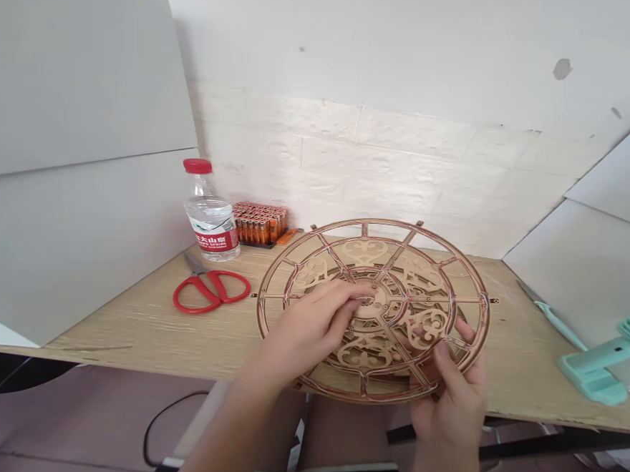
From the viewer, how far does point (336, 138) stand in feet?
1.377

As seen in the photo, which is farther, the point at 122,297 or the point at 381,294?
the point at 122,297

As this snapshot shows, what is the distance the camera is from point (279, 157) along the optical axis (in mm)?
471

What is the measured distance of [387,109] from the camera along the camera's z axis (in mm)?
373

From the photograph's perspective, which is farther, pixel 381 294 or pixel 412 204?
pixel 412 204

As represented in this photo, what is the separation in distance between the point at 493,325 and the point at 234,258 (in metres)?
0.481

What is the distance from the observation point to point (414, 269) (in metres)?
0.248

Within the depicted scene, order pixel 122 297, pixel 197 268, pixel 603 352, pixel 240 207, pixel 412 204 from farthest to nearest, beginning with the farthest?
pixel 240 207 > pixel 412 204 > pixel 197 268 > pixel 122 297 > pixel 603 352

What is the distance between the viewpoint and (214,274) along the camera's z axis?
1.354 feet

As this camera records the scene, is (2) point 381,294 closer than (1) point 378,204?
Yes

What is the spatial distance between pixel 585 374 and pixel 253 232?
0.584 m

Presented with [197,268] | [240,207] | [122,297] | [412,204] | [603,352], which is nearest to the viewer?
[603,352]

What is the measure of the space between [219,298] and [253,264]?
10.7 centimetres

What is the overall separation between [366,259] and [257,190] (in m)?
0.367

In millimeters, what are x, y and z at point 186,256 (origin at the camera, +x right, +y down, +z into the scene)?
(-234, 51, 464)

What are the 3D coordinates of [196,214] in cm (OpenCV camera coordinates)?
(-17.8, -4.2, 38.3)

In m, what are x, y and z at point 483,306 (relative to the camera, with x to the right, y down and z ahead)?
(0.182, 0.101, 0.215)

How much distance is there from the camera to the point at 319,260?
0.291 metres

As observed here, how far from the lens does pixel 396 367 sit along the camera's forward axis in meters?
0.221

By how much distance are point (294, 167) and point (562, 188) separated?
1.761 ft

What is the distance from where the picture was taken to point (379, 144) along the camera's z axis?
16.16 inches

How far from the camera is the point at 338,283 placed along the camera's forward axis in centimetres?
22.7

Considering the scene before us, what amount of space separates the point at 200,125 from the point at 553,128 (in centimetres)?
62.2
